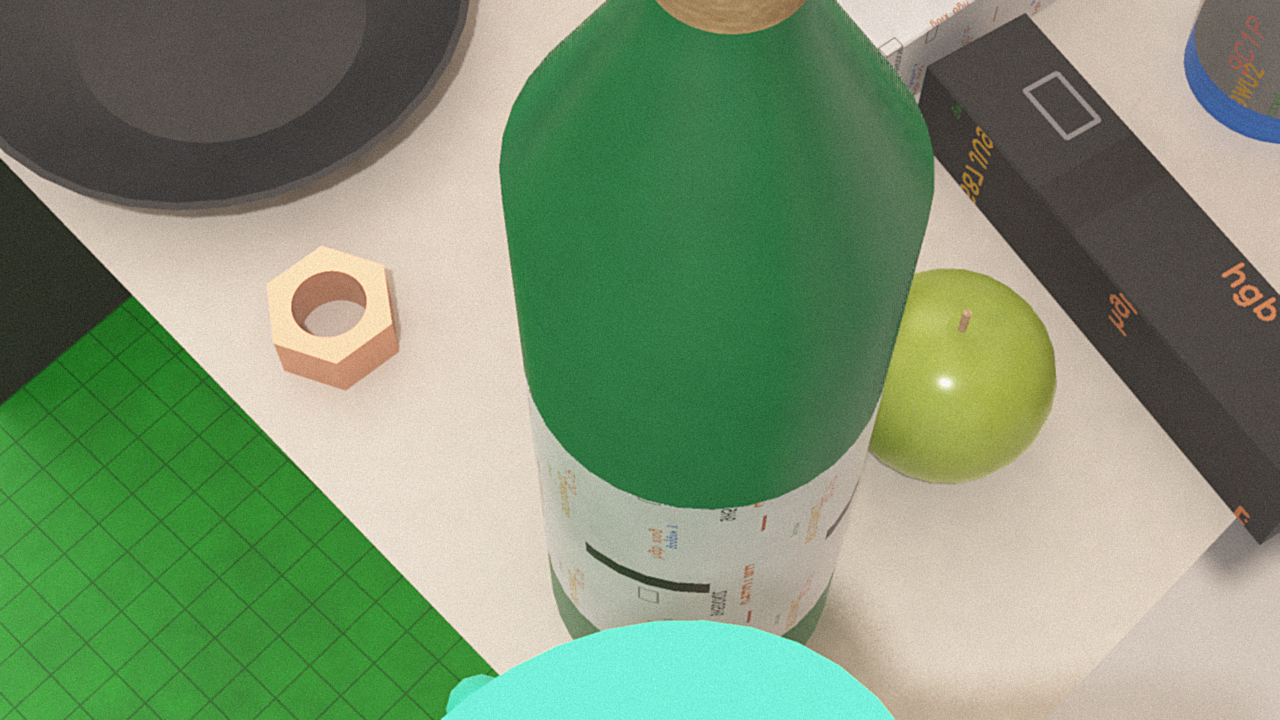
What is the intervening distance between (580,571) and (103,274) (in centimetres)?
120.1

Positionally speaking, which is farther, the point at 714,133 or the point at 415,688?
the point at 415,688

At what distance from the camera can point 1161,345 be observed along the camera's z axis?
570 mm

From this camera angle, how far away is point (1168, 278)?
57.7 centimetres

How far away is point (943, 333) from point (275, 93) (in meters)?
0.26

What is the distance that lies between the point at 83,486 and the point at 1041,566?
1.16m

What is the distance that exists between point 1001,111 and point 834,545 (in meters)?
0.19

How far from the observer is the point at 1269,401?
0.56m

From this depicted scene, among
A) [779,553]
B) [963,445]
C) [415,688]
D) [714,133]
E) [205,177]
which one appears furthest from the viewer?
[415,688]

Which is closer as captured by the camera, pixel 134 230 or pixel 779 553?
pixel 779 553

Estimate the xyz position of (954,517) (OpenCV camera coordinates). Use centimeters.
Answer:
(10.1, 5.0, 58.3)

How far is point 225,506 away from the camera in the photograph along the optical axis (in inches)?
61.41

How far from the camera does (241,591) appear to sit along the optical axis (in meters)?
1.52

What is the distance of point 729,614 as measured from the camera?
486 mm

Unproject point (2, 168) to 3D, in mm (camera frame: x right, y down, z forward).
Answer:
(-491, -147, 1404)

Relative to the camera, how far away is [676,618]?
1.599 ft

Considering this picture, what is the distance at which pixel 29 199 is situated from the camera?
1.45m
